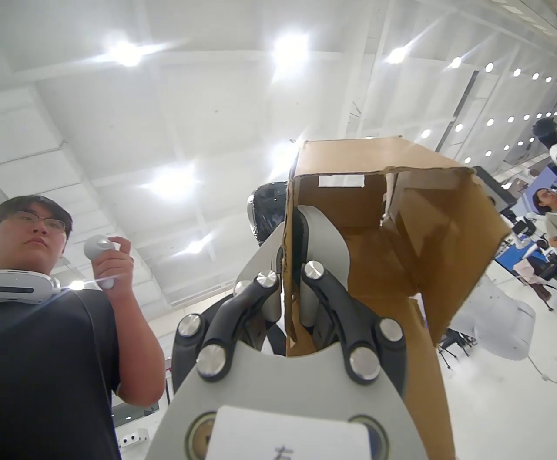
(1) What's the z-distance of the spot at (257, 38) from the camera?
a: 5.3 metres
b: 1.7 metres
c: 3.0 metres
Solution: c
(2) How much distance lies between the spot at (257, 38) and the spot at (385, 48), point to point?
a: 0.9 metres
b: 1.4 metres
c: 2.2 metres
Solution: c
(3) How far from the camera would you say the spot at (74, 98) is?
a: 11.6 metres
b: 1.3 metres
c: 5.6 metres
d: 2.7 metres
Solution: d
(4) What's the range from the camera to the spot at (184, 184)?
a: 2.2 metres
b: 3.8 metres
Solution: b
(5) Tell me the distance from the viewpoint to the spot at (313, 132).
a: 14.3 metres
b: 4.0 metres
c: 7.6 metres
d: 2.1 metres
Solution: b
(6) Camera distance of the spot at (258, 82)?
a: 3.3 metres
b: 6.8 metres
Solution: a
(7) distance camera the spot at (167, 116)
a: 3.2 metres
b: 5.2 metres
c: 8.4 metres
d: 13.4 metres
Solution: a
